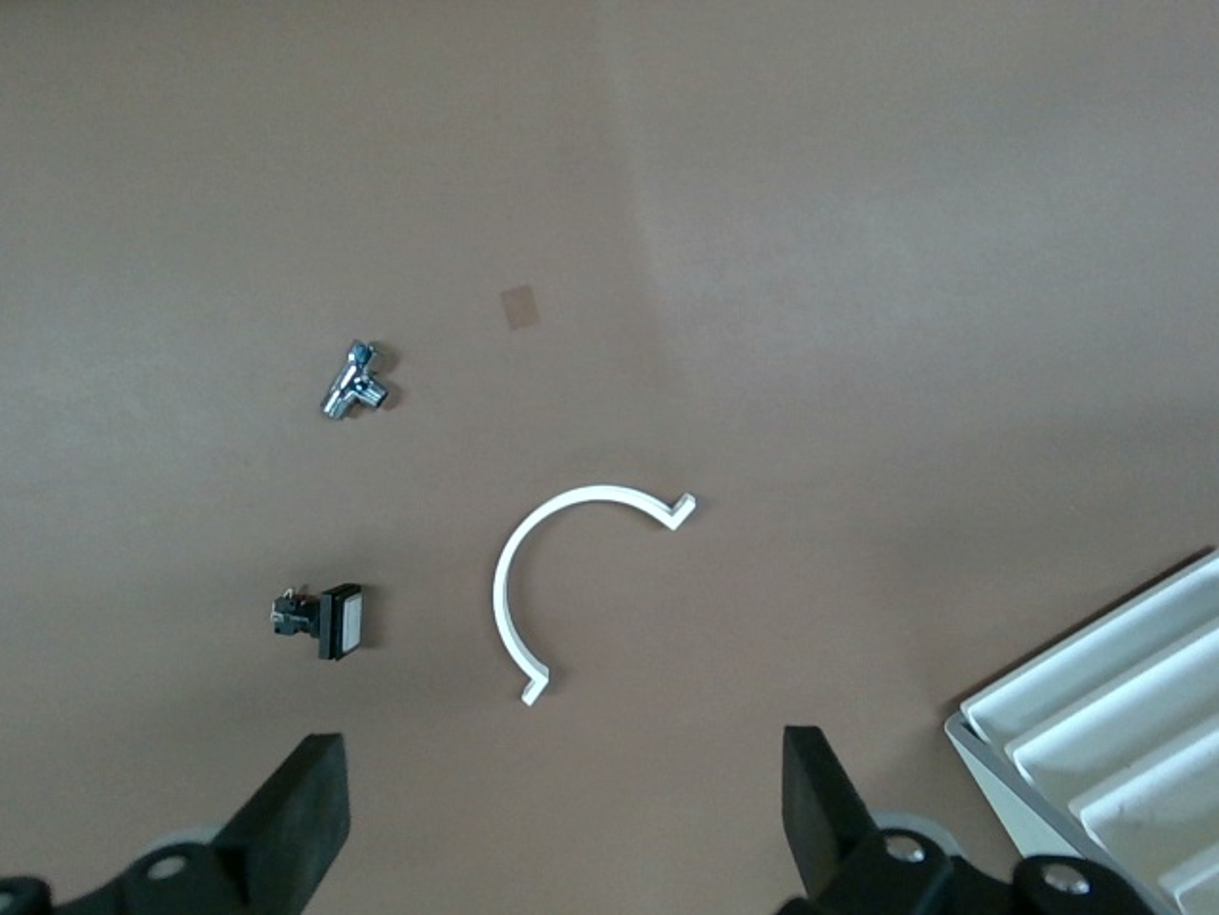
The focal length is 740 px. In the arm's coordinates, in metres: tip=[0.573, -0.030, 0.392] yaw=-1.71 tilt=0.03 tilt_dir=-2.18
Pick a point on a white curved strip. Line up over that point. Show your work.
White curved strip: pixel (591, 494)
Going straight down, the gripper lands at: (588, 497)
Error right in the picture ≈ 0.003 m
Error up in the picture ≈ 0.002 m
Picture right, in the arm's axes = (cos(yaw), sin(yaw)) = (cos(-1.71), sin(-1.71)) = (-0.139, -0.990)
Picture up, in the arm's axes = (-sin(yaw), cos(yaw)) = (0.990, -0.139)
Move = error right × picture right + error up × picture up = 0.003 × (-0.139, -0.990) + 0.002 × (0.990, -0.139) = (0.002, -0.003) m
Target = tip + move = (0.573, -0.030) + (0.002, -0.003) = (0.575, -0.033) m
Distance to move = √(0.002² + (-0.003)²) = 0.004 m
Lined up before moving (within 0.02 m)? 0.004 < 0.02, so yes
